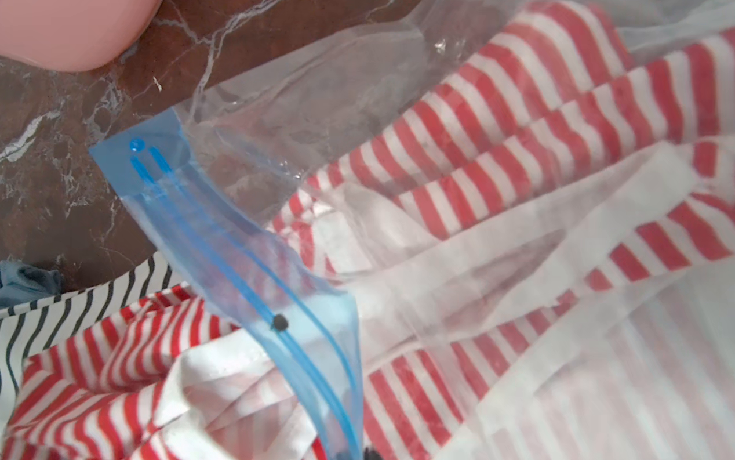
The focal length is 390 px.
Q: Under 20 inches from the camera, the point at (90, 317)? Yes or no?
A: Yes.
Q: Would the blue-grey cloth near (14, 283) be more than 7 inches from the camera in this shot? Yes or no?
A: Yes.
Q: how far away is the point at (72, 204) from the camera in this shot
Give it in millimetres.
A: 291
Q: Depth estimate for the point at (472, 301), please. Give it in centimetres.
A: 14.6
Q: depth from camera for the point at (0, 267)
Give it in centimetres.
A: 29.5
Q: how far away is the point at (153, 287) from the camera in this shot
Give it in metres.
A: 0.229
